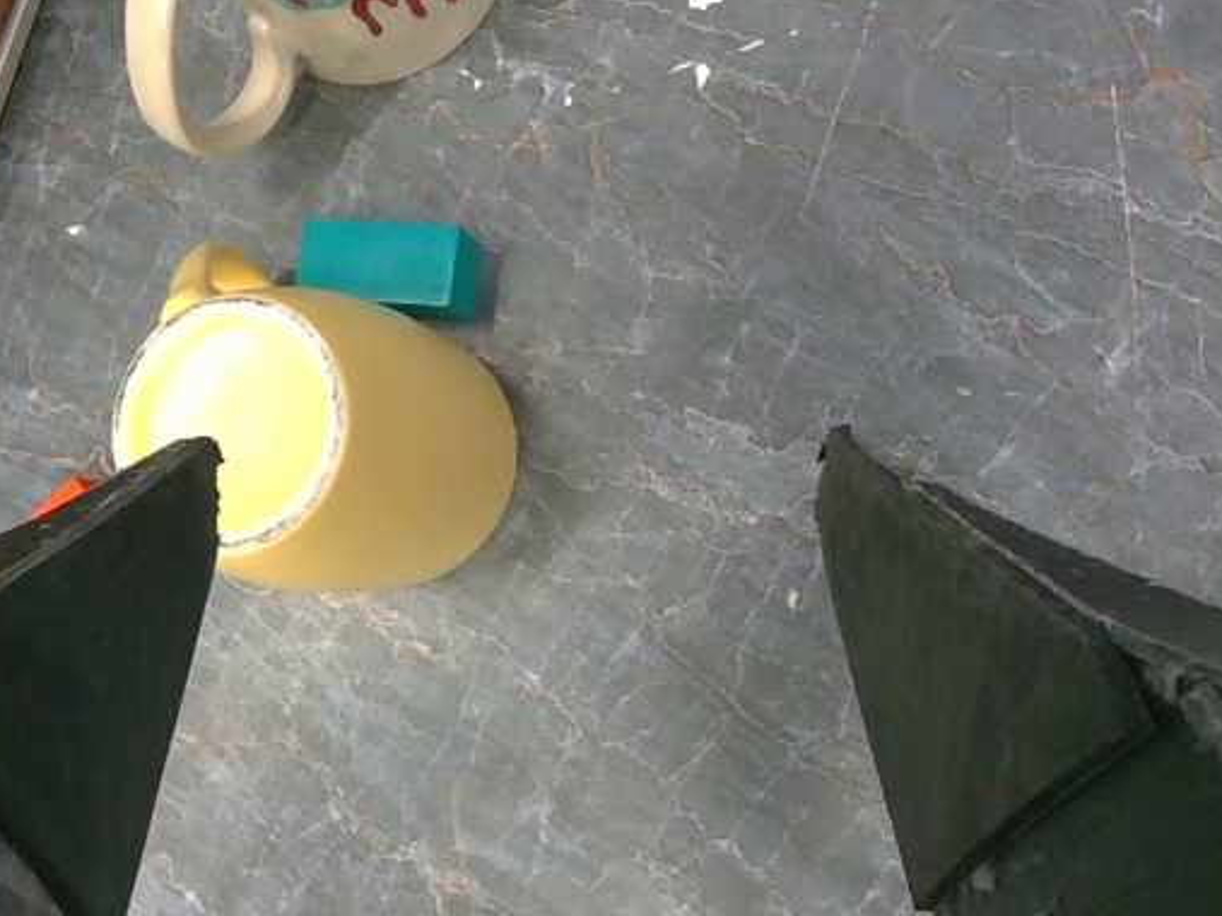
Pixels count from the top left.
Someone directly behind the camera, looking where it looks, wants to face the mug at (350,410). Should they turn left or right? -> Left
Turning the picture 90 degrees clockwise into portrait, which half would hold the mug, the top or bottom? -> Top
